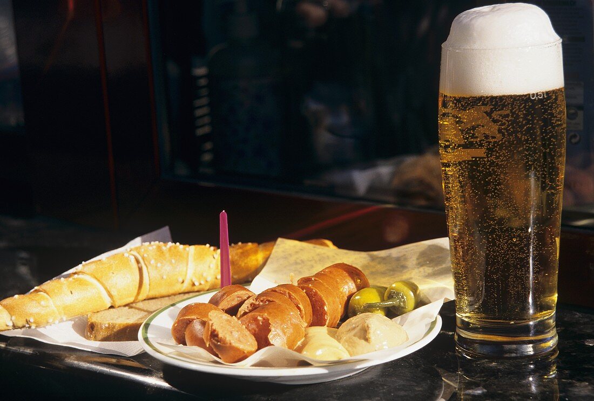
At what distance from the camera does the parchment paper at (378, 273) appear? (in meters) 0.798m
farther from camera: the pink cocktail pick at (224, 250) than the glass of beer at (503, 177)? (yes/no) yes
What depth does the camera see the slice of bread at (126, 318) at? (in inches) 30.9in
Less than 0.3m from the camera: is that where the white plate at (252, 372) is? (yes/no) no
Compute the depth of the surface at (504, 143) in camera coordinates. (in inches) 26.1in
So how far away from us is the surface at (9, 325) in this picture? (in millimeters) 769mm
